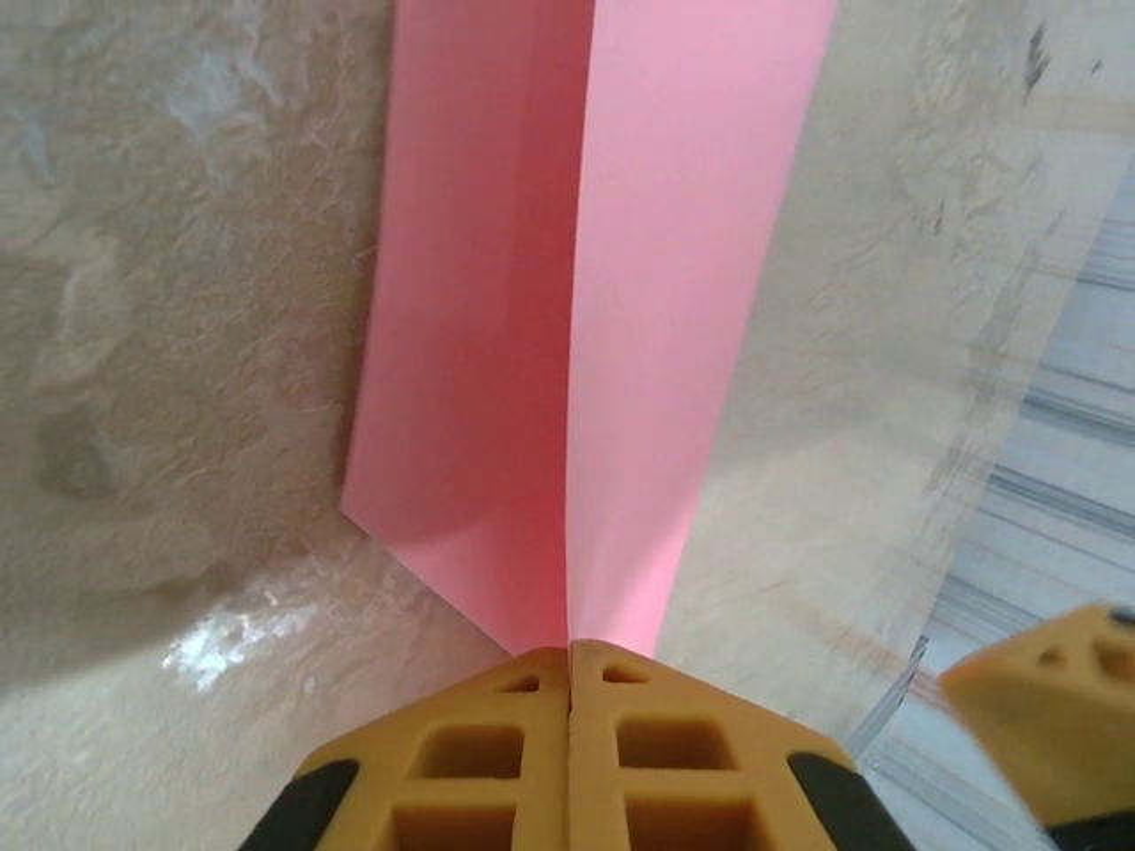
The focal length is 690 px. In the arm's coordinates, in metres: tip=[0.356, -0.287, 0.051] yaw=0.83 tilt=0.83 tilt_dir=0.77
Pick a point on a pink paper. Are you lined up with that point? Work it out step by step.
Pink paper: at (561, 305)
Going straight down, the gripper lands at: (425, 569)
Gap right in the image ~ 0.029 m
Gap up in the image ~ 0.038 m
Image right, in the arm's axes = (cos(yaw), sin(yaw)) = (cos(0.83), sin(0.83)) = (0.675, 0.738)
Image up, in the arm's axes = (-sin(yaw), cos(yaw)) = (-0.738, 0.675)
Move = gap right * image right + gap up * image up = 0.029 * (0.675, 0.738) + 0.038 * (-0.738, 0.675) = (-0.008, 0.047) m
Goal = tip + move = (0.356, -0.287) + (-0.008, 0.047) = (0.348, -0.240) m
Length of the move = sqrt((-0.008)**2 + 0.047**2) = 0.048 m
Lined up (within 0.02 m)? 0.048 >= 0.02, so no
